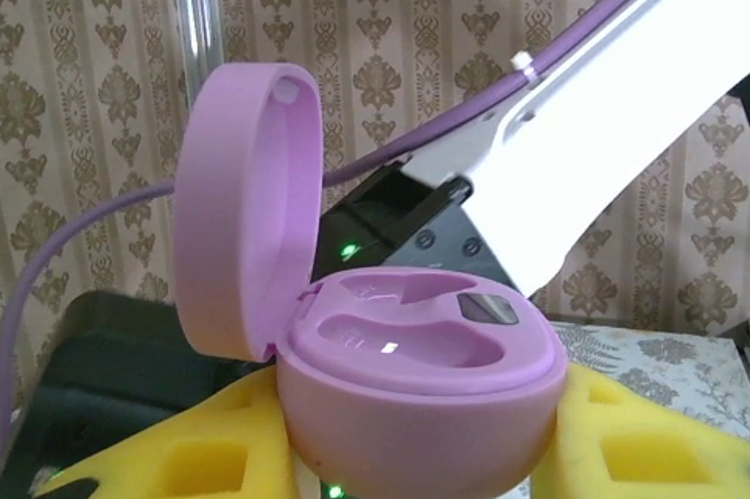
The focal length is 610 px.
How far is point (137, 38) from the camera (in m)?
0.769
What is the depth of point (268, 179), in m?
0.098
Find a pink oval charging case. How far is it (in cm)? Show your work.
Pixel: (420, 376)
Edges: (183, 142), (515, 483)
Size in pixels = sqrt((515 - 183)**2 + (483 - 142)**2) = 476 px
True size ~ 5.6 cm
Depth = focal length * true size / size in pixels = 610 * 5.6 / 476 = 7.2 cm
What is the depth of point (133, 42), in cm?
76.1
